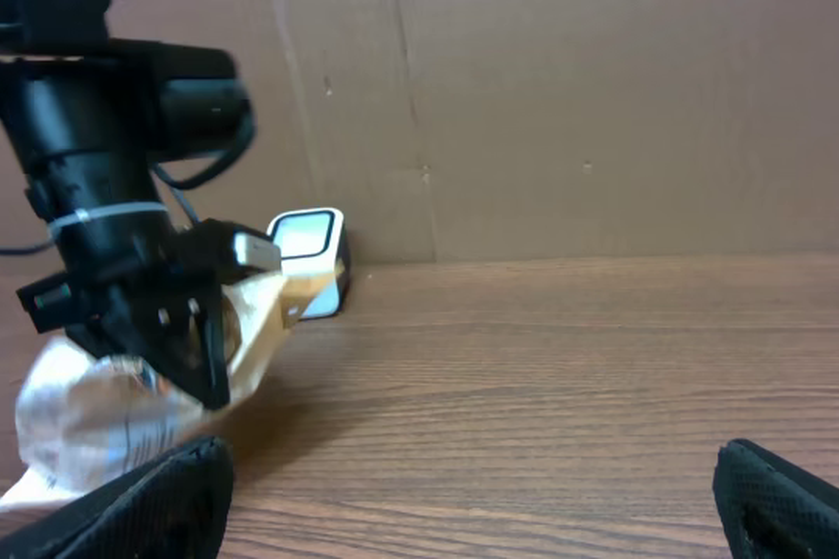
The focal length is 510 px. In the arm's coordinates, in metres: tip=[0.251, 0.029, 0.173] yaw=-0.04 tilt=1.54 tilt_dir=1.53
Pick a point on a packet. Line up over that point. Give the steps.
Packet: at (78, 427)
Going straight down, the gripper lands: below the picture
Error right in the picture ≈ -0.216 m
Error up in the picture ≈ 0.127 m
Picture right, in the arm's axes = (cos(yaw), sin(yaw)) = (cos(-0.04), sin(-0.04)) = (0.999, -0.040)
Picture up, in the arm's axes = (-sin(yaw), cos(yaw)) = (0.040, 0.999)
Move = error right * picture right + error up * picture up = -0.216 * (0.999, -0.040) + 0.127 * (0.040, 0.999) = (-0.211, 0.136) m
Target = tip + move = (0.251, 0.029) + (-0.211, 0.136) = (0.040, 0.165) m
Distance to move = sqrt((-0.211)^2 + 0.136^2) = 0.251 m
Lined up already (within 0.02 m)? 0.251 >= 0.02, so no
